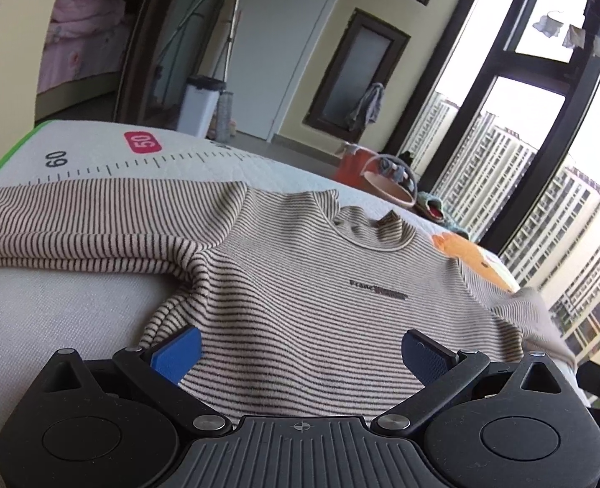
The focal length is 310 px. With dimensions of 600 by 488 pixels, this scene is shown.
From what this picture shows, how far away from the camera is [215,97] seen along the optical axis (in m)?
1.528

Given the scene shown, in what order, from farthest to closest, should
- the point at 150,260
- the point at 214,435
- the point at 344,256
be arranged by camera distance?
the point at 344,256
the point at 150,260
the point at 214,435

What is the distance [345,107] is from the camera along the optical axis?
2.093 meters

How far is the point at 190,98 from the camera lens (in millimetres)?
1448

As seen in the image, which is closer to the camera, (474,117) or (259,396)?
(259,396)

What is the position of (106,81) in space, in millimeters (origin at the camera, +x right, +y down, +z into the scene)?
(-1315, -1122, 1634)

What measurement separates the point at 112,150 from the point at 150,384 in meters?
0.307

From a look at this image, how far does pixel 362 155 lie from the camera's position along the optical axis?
157.5cm

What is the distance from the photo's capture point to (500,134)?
1.213 m

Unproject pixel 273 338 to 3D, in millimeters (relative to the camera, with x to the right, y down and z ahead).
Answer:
(-16, 57, 185)

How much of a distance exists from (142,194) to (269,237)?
12.1cm

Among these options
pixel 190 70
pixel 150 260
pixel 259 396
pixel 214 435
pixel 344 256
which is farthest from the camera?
pixel 190 70

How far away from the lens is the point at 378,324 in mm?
242

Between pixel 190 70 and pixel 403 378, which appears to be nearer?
pixel 403 378

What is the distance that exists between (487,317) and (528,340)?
73 mm

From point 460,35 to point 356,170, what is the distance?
140.1cm

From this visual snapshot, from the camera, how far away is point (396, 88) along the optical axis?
1.988 meters

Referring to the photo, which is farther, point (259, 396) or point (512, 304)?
point (512, 304)

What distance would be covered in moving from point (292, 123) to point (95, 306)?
2.182 m

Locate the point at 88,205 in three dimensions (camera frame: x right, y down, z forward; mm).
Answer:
(-173, -33, 214)

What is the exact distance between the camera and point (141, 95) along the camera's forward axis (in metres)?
1.164

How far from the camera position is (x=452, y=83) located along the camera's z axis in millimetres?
1763

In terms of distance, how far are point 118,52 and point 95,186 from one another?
2057 millimetres
